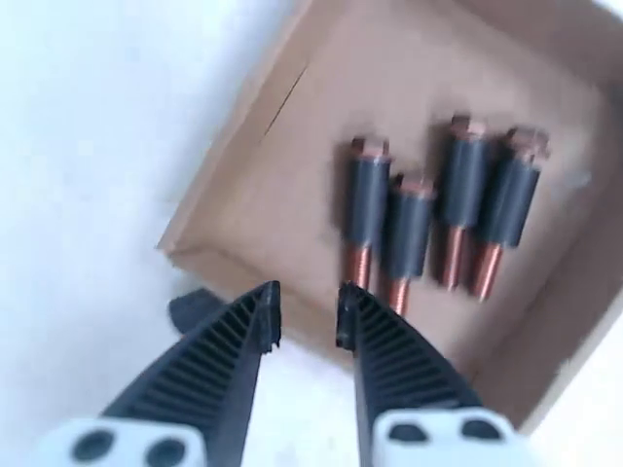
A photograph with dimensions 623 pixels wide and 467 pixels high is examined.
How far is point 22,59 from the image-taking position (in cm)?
20.8

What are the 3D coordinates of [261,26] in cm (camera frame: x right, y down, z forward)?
(-2.7, -9.5, 20.2)

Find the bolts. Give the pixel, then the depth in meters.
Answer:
(370, 148), 0.189 meters

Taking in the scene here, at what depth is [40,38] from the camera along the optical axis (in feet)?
0.68

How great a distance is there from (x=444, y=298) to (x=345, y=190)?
0.226ft

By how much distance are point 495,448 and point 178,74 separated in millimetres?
198

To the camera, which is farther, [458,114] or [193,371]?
[458,114]

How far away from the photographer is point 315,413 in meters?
0.22

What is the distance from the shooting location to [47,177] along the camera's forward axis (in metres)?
0.21

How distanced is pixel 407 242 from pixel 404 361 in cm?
9.8

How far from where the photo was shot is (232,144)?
0.562 feet

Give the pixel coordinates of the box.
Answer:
(283, 175)

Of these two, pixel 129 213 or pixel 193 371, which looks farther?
pixel 129 213

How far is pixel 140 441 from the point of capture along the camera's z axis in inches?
2.84

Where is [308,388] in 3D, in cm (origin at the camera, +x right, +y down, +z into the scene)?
(-0.6, 7.7, 21.8)

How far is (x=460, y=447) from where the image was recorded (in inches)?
2.82

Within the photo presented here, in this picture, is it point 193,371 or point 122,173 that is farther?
point 122,173

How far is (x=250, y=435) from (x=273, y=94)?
0.16 meters

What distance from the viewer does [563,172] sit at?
19.6 centimetres
